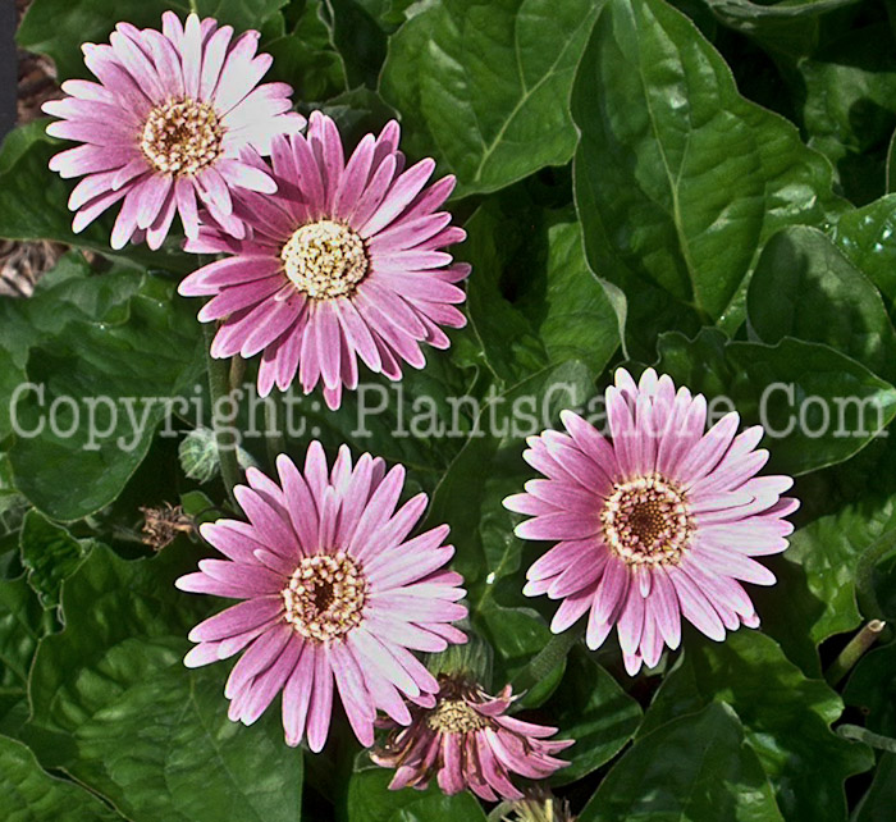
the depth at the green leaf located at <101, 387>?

0.657 m

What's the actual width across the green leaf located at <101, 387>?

0.066 m

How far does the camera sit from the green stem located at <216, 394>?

0.560 m

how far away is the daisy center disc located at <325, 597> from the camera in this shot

0.524 m

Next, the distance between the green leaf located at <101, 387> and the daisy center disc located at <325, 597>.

0.170 m

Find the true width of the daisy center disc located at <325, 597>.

0.025 m

